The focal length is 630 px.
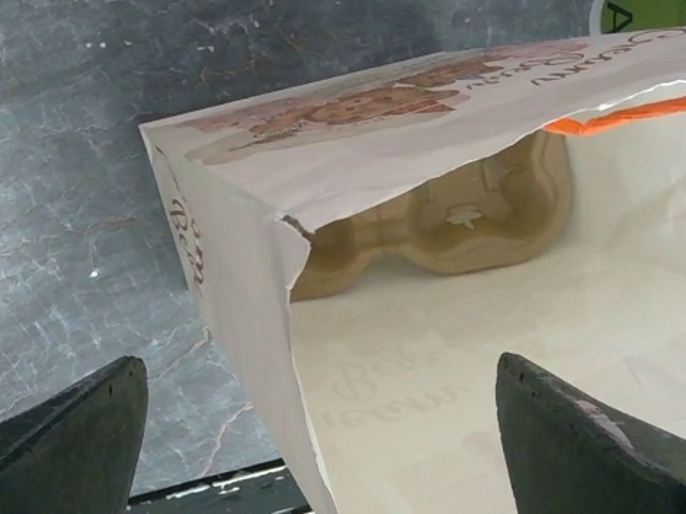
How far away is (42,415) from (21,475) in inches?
0.77

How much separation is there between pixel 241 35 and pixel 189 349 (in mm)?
201

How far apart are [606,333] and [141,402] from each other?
0.21 m

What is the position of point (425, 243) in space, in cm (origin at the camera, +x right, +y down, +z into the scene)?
(4.6, -0.8, 36.1)

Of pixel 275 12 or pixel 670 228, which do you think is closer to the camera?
pixel 670 228

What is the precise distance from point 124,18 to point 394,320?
225 millimetres

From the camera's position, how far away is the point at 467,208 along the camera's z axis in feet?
1.22

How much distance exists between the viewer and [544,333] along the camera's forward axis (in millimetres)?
290

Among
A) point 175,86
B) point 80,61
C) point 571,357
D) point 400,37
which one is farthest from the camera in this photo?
point 400,37

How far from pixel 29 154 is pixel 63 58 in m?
0.06

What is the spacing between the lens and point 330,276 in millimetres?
357

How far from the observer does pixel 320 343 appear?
315 mm

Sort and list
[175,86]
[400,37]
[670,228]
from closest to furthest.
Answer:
[670,228]
[175,86]
[400,37]

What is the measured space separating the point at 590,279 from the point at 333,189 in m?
0.21

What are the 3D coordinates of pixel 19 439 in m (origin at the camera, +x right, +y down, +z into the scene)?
(-0.048, 0.027, 0.090)

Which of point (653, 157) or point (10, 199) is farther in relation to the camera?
point (10, 199)

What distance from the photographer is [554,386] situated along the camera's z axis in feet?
0.39

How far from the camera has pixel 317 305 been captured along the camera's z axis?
355 millimetres

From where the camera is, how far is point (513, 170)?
1.210 feet

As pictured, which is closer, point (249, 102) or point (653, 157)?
point (653, 157)

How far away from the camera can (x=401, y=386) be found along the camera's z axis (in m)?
0.27

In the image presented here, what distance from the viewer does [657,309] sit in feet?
0.92

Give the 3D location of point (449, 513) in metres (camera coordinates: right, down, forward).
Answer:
(0.034, 0.081, 0.196)
